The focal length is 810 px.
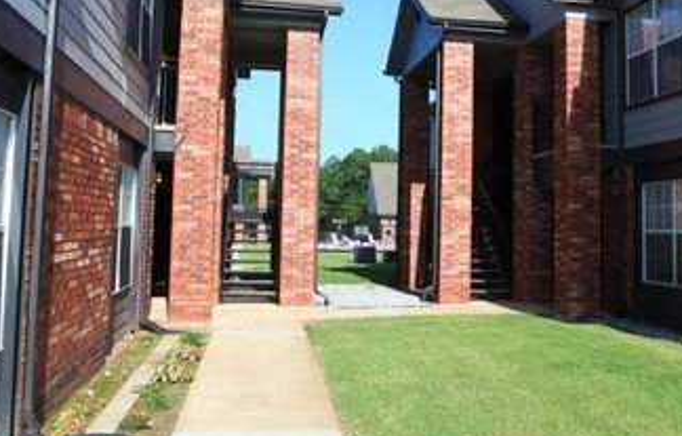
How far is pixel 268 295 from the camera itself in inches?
629

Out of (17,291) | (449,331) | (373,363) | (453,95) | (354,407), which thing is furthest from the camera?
(453,95)

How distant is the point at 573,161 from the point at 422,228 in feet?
17.4

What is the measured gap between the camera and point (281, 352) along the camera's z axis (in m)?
10.3

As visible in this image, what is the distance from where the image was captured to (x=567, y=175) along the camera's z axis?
13851 mm

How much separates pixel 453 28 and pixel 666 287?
6427mm

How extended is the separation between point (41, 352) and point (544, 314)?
373 inches

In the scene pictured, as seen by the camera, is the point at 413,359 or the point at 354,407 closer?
the point at 354,407

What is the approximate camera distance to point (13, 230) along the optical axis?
579 cm

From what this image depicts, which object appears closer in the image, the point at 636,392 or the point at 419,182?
the point at 636,392

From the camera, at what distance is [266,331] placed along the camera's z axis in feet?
39.9

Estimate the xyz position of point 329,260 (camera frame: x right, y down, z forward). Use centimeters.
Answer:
(-47, 197, 3948)

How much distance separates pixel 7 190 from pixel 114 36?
3714 millimetres

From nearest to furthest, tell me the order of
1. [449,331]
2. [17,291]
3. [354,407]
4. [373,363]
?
[17,291], [354,407], [373,363], [449,331]

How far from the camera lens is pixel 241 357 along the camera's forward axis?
1000 centimetres

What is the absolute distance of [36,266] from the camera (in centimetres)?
606

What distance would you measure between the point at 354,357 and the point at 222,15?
6303mm

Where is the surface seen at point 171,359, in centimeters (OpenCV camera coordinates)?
(-186, 156, 953)

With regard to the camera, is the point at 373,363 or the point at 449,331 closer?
the point at 373,363

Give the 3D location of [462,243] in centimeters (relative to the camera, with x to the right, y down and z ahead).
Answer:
(235, 48, 1560)

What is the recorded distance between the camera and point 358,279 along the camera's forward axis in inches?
896

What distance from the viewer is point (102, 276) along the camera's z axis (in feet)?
28.8

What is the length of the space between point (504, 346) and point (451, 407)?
3453 mm
